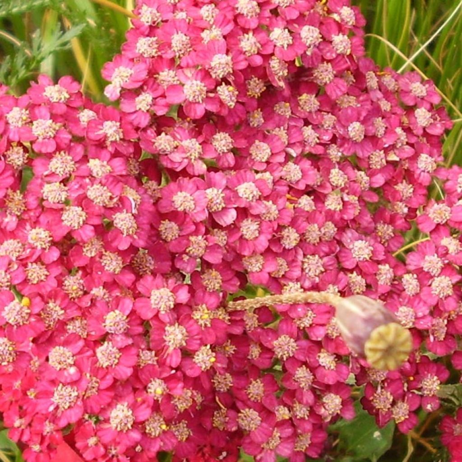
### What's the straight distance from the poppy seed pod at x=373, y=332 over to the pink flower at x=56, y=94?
Approx. 7.2 centimeters

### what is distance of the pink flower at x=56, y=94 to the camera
Approx. 18.8 centimeters

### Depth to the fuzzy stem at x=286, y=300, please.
Approx. 17.0 centimeters

